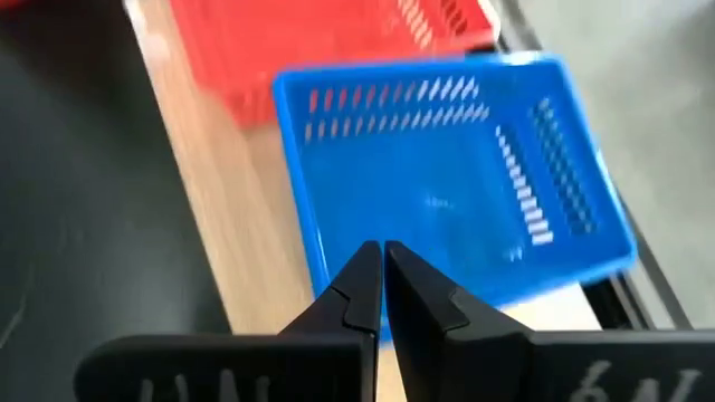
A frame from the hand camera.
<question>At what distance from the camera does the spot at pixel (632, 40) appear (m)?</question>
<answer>1.443 m</answer>
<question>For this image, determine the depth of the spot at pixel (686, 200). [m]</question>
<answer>1.294 m</answer>
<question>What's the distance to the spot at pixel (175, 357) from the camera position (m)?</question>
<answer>0.034 m</answer>
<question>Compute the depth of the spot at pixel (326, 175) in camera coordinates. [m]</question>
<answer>0.209 m</answer>
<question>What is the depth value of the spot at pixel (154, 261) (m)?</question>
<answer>0.212 m</answer>
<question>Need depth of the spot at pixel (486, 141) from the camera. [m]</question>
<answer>0.239 m</answer>
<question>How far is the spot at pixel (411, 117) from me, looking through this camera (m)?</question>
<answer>0.219 m</answer>
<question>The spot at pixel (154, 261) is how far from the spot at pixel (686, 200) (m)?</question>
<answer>1.694 m</answer>
